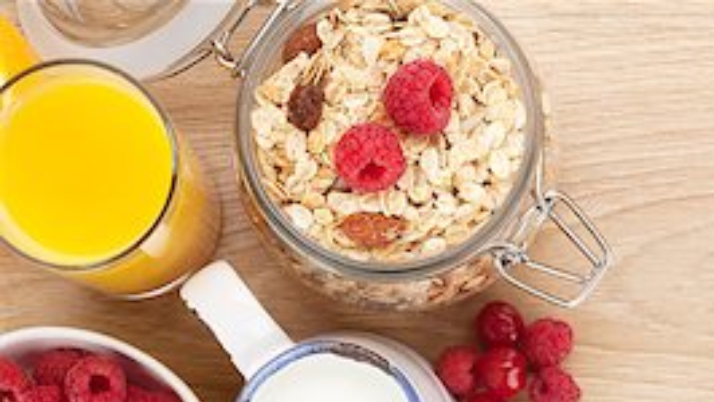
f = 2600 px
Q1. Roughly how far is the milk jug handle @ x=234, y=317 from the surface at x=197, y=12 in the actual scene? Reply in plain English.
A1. Just about 4.7 in.

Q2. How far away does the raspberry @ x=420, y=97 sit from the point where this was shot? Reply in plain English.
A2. Roughly 28.4 in from the viewpoint.

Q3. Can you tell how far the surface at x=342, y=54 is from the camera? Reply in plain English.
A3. 29.2 in from the camera.

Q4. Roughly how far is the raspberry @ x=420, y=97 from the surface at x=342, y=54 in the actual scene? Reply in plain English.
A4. About 1.3 in apart.

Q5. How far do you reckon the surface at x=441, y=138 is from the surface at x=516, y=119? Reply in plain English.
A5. Looks like 0.9 in.

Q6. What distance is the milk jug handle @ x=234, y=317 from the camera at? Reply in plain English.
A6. Approximately 29.6 in.

